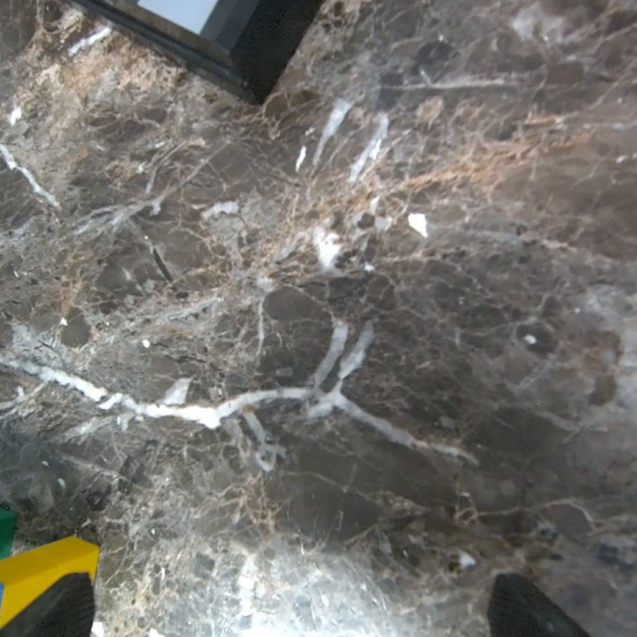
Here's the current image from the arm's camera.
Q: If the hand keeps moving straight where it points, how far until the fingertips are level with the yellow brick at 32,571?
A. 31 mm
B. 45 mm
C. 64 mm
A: A
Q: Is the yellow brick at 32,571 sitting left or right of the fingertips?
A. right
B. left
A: B
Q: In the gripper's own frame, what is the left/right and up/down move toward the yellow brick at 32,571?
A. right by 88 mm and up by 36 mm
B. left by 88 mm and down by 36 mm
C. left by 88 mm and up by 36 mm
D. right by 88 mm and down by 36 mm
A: B
